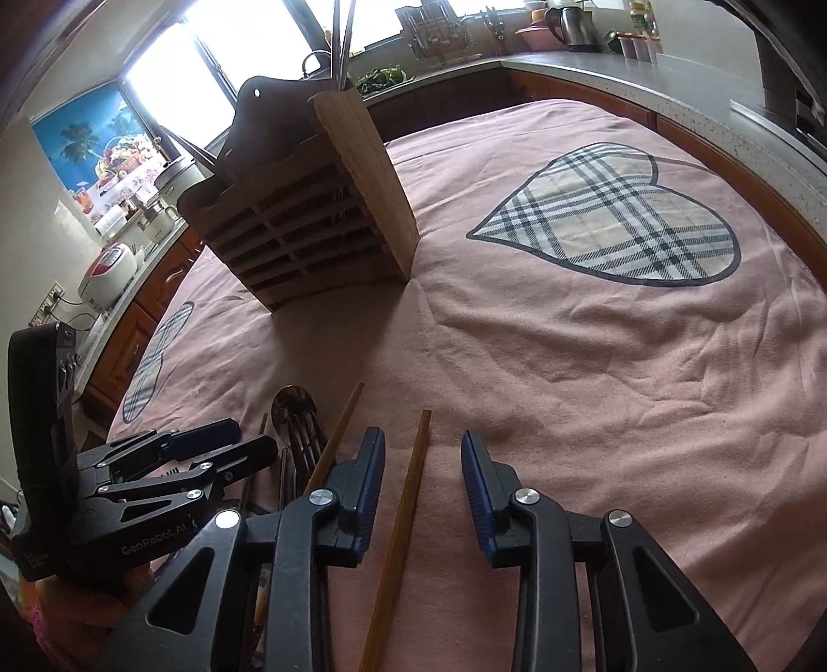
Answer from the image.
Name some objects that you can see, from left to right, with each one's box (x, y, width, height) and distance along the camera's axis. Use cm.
- wooden utensil holder: [178, 89, 241, 222], 17.6 cm
- metal spoon: [271, 386, 55, 106], 16.2 cm
- wooden chopstick: [304, 380, 61, 114], 13.8 cm
- wooden chopstick: [359, 410, 73, 262], 10.6 cm

